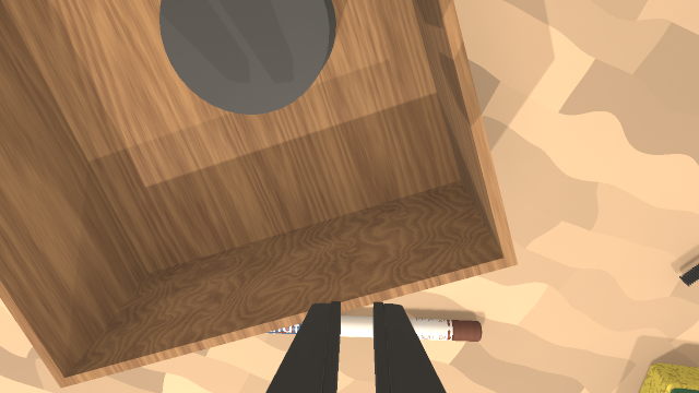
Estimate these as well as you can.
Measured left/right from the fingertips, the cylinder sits 3.6 cm left.
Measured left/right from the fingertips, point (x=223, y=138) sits 5.9 cm left.
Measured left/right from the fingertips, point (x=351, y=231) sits 0.3 cm left.
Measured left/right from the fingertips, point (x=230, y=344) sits 6.6 cm left.
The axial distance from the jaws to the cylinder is 6.5 cm.
